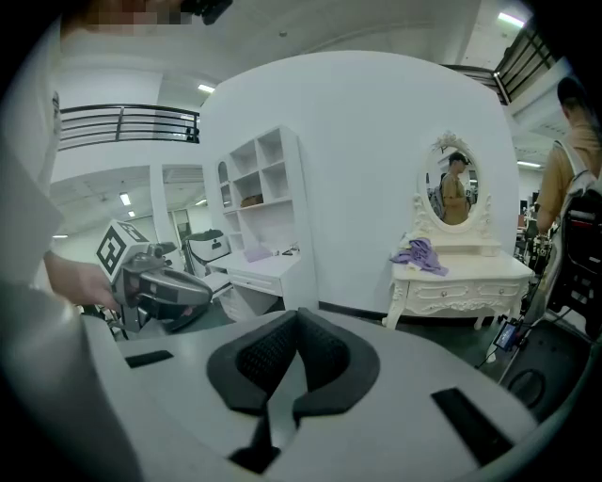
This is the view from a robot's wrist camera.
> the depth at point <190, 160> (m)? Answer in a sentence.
The depth of point <190, 160> is 2.05 meters.
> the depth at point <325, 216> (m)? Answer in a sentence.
The depth of point <325, 216> is 1.28 meters.
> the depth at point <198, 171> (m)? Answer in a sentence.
The depth of point <198, 171> is 2.49 meters.
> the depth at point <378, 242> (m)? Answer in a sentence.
The depth of point <378, 242> is 1.09 meters.
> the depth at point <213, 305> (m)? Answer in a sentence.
The depth of point <213, 305> is 1.74 meters.
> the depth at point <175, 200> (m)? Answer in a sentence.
The depth of point <175, 200> is 3.54 meters.
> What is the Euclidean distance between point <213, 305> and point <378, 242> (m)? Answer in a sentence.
Point <213, 305> and point <378, 242> are 2.19 meters apart.
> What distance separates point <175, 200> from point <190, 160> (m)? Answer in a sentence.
The actual distance between point <175, 200> and point <190, 160> is close to 2.41 meters.
